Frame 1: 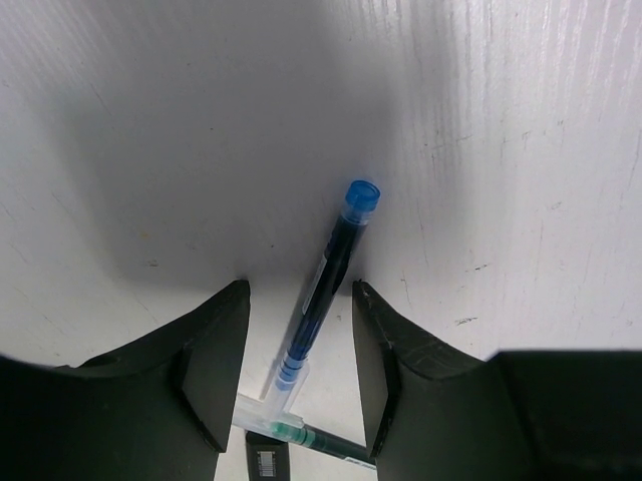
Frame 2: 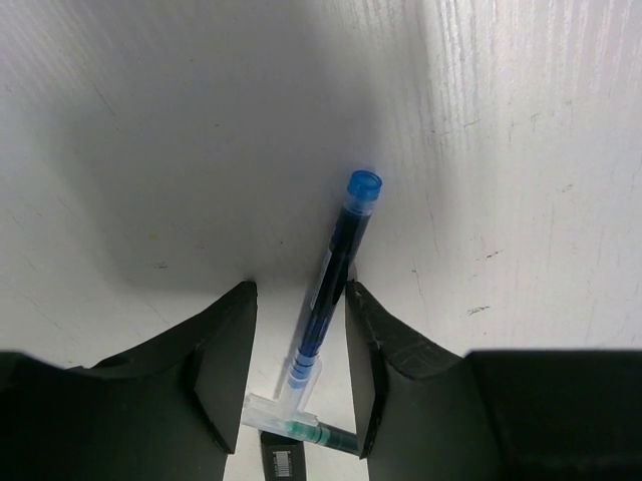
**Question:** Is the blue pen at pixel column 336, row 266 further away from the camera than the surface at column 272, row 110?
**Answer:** Yes

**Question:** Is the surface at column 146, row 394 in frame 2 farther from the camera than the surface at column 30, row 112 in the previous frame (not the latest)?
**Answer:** No

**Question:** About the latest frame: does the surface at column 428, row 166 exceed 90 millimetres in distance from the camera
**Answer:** Yes

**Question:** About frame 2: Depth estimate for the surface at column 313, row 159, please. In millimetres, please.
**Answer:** About 114 millimetres

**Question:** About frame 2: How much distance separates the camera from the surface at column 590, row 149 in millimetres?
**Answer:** About 115 millimetres

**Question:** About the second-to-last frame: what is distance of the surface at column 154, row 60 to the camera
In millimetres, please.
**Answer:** About 97 millimetres

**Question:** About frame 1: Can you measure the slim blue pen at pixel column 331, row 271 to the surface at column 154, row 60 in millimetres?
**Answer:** About 83 millimetres

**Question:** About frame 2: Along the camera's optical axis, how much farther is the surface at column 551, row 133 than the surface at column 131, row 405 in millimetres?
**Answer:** About 58 millimetres

